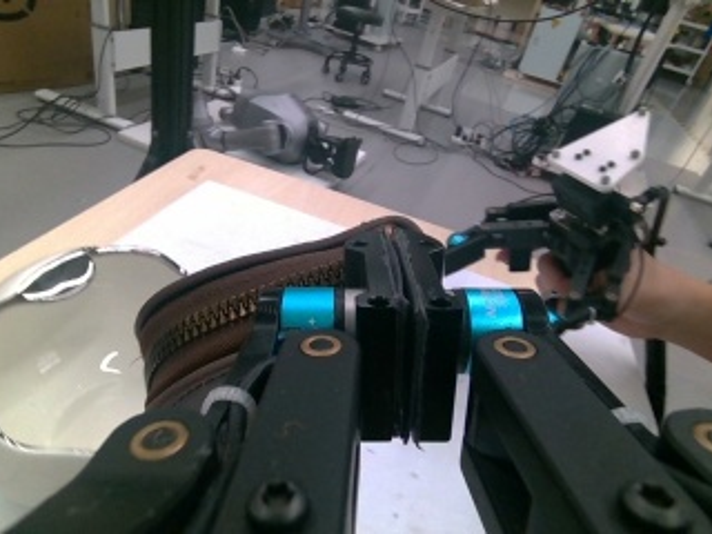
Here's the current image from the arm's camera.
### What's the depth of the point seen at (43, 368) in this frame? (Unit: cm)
25.9 cm.

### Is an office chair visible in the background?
Yes, it is.

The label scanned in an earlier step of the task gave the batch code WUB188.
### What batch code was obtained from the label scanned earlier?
WUB188.

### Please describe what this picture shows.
A black gripper with blue accents is positioned over a table holding a brown zippered case and a shiny, smooth object, while a person's hand holds another gripper device at the right in a cluttered workspace.

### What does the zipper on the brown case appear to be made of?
Brass-coloured metal.

